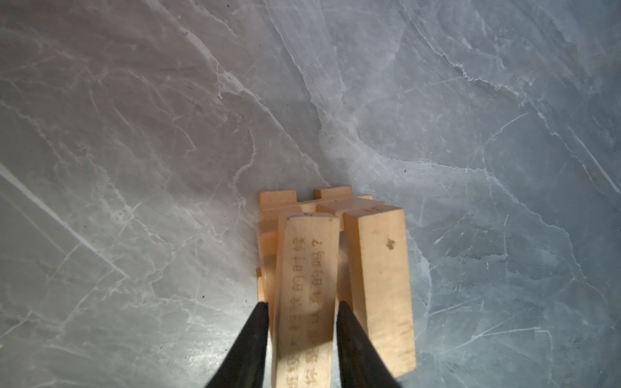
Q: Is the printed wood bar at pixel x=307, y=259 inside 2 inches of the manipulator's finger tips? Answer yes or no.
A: Yes.
